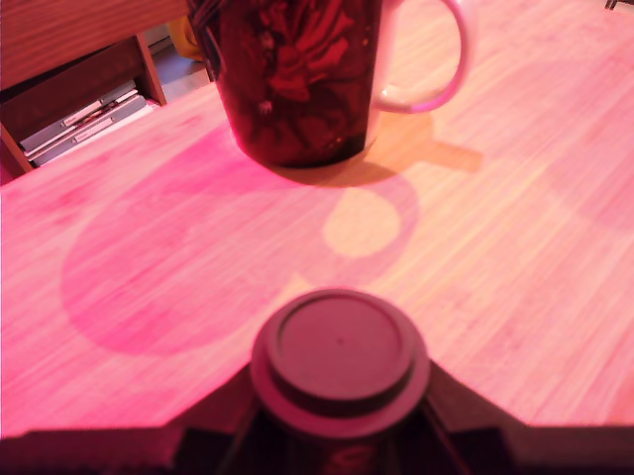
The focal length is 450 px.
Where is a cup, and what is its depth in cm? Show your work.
Pixel: (340, 360)
Edges: (253, 381), (427, 381)
Span in pixels = 427 - 253 = 174 px
Physical span ≈ 3.2 cm
Depth = focal length * physical span / span in pixels = 450 * 3.2 / 174 = 8.3 cm
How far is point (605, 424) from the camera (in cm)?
11.8
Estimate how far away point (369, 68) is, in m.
0.161
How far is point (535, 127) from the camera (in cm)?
19.7
